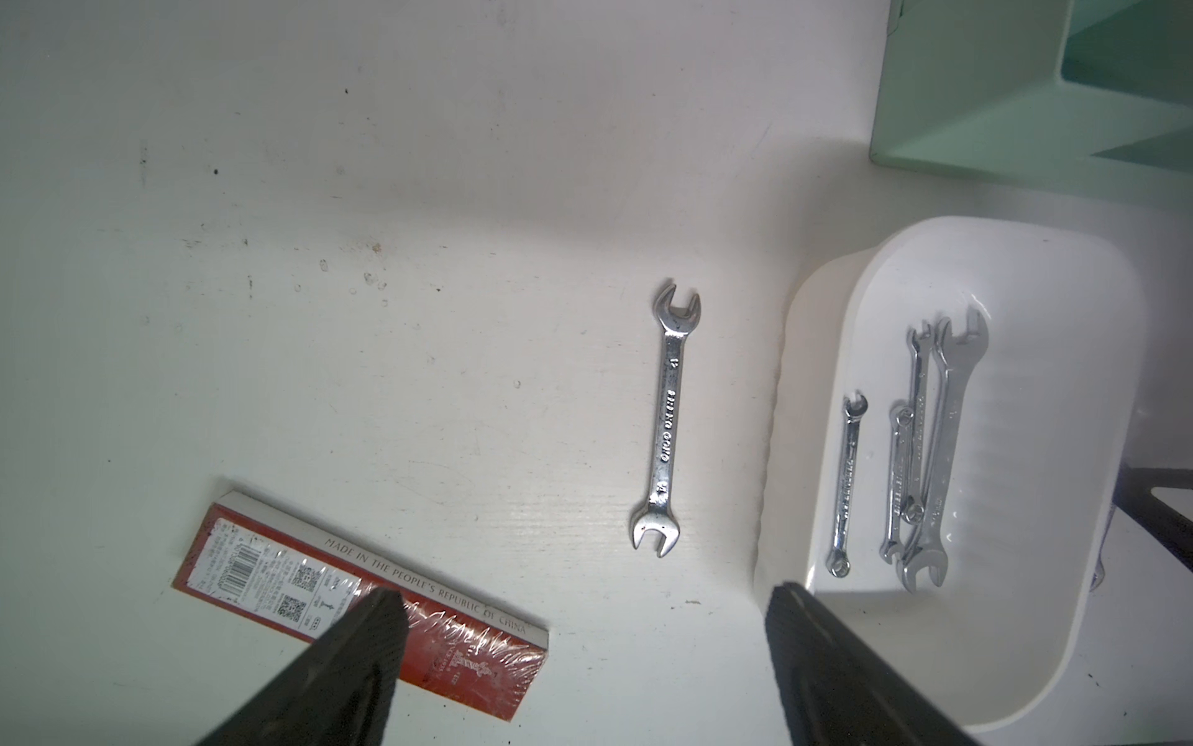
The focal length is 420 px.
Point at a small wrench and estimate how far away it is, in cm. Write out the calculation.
Pixel: (901, 413)
Edge pixels: (891, 563), (903, 402)
Size in the image = √((903 - 891)² + (563 - 402)²) = 161 px
Actual size ≈ 10.2 cm
Distance from the camera = focal length · actual size / size in the image = 420 · 10.2 / 161 = 26.6 cm
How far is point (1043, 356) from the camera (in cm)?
24.0
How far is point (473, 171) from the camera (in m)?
0.217
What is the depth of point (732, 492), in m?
0.260
